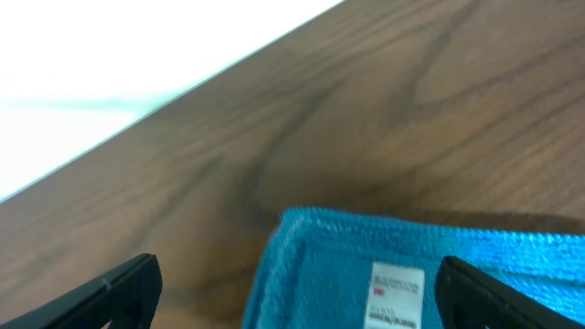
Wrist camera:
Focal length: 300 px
tool tip to the cloth at pixel column 329, row 266 along axis ... 3.4 centimeters
sideways alignment to the cloth at pixel column 329, row 266 ... right by 1.7 centimeters
